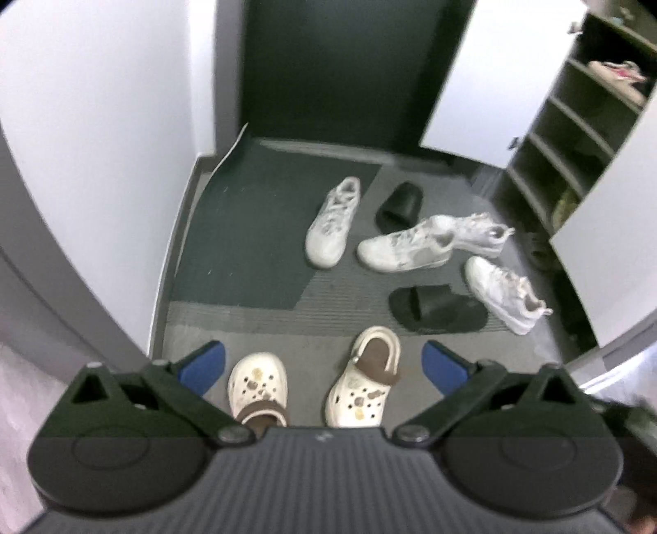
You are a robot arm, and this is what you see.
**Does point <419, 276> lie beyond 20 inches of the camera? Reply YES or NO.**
YES

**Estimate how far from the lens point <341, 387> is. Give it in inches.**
approx. 21.6 inches

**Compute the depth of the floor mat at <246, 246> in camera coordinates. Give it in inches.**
approx. 30.0 inches

